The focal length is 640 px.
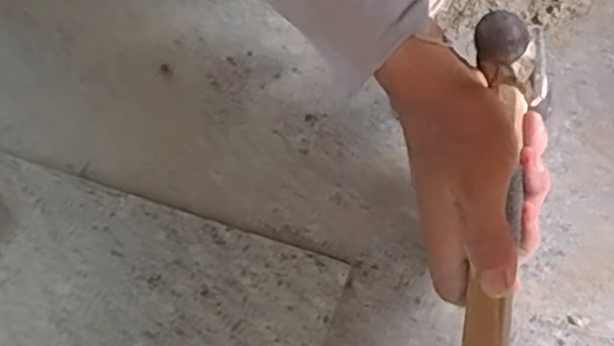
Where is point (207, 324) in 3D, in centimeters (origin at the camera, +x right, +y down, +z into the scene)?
(-5.3, 8.5, 39.3)

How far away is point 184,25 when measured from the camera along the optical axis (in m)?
0.477

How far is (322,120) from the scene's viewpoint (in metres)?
0.430

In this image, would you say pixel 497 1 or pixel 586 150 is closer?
pixel 586 150

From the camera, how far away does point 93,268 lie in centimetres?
41.9

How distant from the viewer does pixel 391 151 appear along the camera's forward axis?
0.413 metres

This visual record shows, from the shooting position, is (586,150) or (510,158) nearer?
(510,158)

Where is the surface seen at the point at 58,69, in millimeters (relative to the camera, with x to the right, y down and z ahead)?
(-166, -74, 479)

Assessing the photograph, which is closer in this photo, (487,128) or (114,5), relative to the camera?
(487,128)

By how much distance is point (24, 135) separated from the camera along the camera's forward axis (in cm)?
46.4

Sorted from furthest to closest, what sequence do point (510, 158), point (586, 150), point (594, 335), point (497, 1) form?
point (497, 1) → point (586, 150) → point (594, 335) → point (510, 158)

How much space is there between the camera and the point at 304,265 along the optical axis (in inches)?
15.46

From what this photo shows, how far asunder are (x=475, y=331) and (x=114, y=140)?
271mm

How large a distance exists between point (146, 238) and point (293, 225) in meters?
0.088

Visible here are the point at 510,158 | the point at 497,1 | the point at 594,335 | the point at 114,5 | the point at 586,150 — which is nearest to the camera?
the point at 510,158

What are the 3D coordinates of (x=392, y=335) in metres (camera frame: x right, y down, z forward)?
(0.052, 0.092, 0.375)

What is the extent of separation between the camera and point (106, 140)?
1.498ft

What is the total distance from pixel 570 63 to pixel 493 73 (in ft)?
0.359

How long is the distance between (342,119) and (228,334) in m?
0.147

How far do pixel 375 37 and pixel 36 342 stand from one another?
0.262 metres

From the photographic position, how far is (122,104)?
1.523ft

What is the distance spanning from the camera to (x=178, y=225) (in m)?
0.417

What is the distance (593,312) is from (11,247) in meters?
0.348
